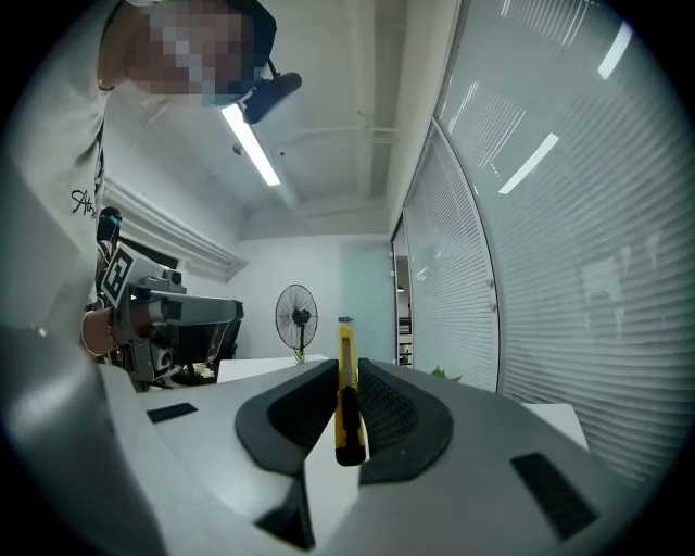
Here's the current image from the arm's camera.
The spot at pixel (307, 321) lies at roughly 1.95 m from the camera.
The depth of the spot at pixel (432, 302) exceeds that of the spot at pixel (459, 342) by 0.39 m.
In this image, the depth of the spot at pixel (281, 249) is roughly 2.87 m.
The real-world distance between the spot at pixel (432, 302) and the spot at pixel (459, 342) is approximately 0.43 m.
